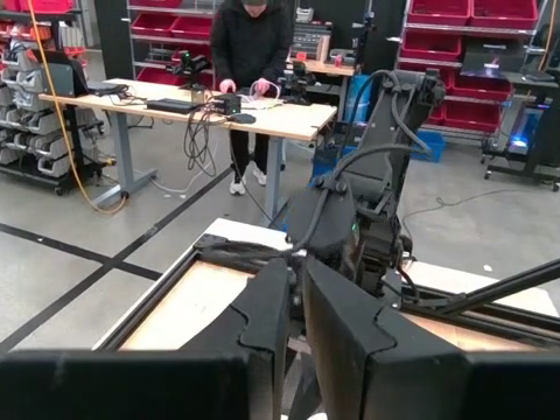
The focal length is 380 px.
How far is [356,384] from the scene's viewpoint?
0.216 ft

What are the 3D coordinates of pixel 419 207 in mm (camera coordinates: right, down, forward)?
(1089, -22, 3014)

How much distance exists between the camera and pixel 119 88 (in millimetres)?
2512

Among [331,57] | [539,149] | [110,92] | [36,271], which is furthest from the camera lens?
[331,57]

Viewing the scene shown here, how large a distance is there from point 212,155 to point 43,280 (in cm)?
200.5

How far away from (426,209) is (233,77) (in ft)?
5.786

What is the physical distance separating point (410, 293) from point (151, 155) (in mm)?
3369

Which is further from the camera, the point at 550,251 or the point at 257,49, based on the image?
the point at 550,251

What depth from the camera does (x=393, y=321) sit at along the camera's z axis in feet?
0.224

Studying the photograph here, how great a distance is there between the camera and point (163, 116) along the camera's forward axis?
2.119 m

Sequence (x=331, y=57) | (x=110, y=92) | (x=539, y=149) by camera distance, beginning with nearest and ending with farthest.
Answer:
(x=110, y=92), (x=539, y=149), (x=331, y=57)

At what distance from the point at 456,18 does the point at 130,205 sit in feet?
11.417

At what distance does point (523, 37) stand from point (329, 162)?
2697mm

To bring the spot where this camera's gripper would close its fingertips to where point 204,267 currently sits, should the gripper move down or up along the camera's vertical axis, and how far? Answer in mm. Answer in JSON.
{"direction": "down", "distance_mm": 102}

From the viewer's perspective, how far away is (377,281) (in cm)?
70.1

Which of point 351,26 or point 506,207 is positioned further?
point 351,26

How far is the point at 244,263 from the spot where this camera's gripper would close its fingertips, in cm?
69.5

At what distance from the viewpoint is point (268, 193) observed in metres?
2.509

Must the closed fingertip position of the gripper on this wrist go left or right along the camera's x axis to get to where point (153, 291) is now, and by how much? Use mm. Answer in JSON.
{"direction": "left", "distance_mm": 243}

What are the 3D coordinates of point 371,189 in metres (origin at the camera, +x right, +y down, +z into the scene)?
(0.104, -0.023, 0.439)

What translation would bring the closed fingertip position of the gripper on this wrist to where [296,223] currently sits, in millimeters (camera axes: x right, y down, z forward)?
(11, -7, 251)

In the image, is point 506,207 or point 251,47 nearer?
point 251,47

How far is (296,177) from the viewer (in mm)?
3298

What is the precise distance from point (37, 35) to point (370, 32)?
3002mm

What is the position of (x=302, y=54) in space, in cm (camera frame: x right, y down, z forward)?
(24.6, -172.5, 420.6)

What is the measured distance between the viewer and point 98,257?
86.25 inches

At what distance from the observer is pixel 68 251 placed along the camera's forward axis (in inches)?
87.13
